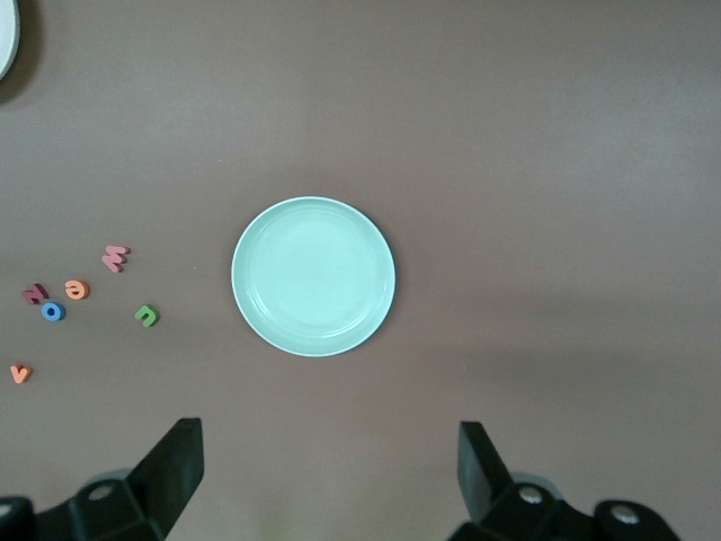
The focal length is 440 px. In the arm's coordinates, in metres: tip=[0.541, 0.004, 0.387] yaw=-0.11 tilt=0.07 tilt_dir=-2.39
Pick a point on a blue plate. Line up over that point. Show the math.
Blue plate: pixel (311, 271)
Spot straight below the gripper: (366, 267)
Offset right in the image: about -0.068 m
Offset up in the image: about -0.003 m
Image right, in the arm's axes = (cos(yaw), sin(yaw)) = (cos(-0.11), sin(-0.11)) = (0.994, -0.110)
Image up, in the arm's axes = (-sin(yaw), cos(yaw)) = (0.110, 0.994)
Move = offset right * image right + offset up * image up = -0.068 * (0.994, -0.110) + (-0.003) * (0.110, 0.994) = (-0.068, 0.004) m
Target = tip + move = (0.541, 0.004) + (-0.068, 0.004) = (0.473, 0.008) m
Distance to move = sqrt((-0.068)^2 + 0.004^2) = 0.068 m
Lined up before the move (within 0.02 m)? 0.068 >= 0.02, so no
